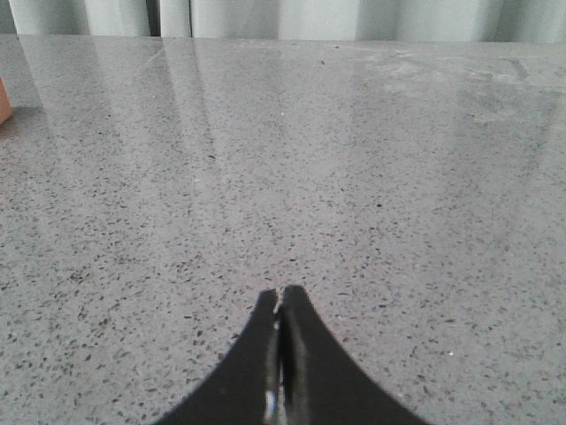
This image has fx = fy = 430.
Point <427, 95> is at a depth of 42.6 cm.
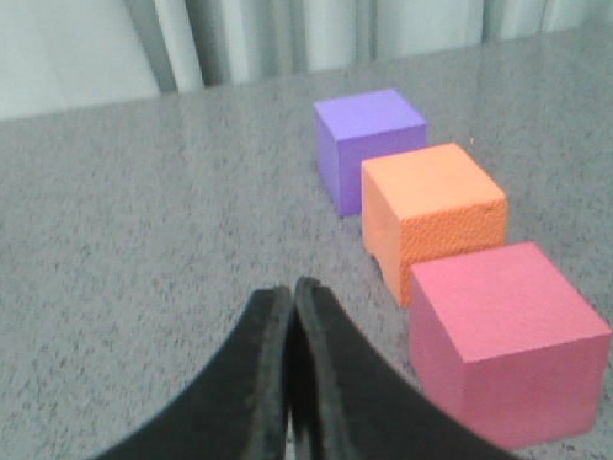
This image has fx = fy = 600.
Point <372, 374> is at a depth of 8.6 cm.
